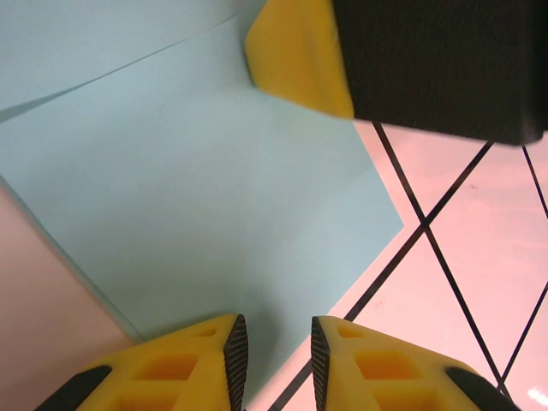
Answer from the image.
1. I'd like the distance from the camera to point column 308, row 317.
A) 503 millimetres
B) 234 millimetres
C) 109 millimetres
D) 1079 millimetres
C
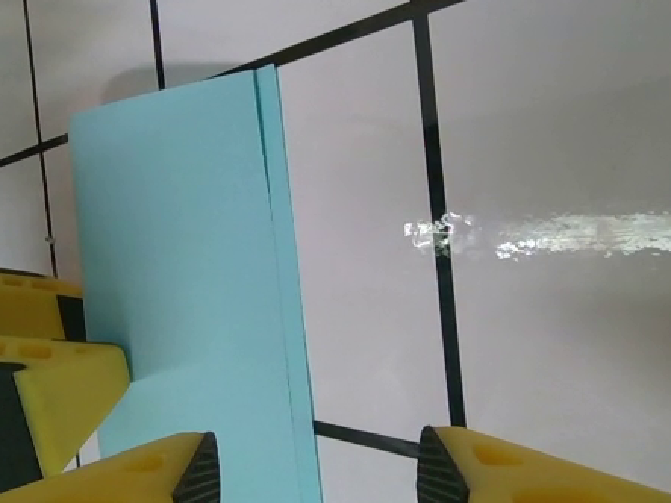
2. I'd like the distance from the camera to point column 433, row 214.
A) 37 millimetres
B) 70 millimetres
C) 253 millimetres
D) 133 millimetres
D
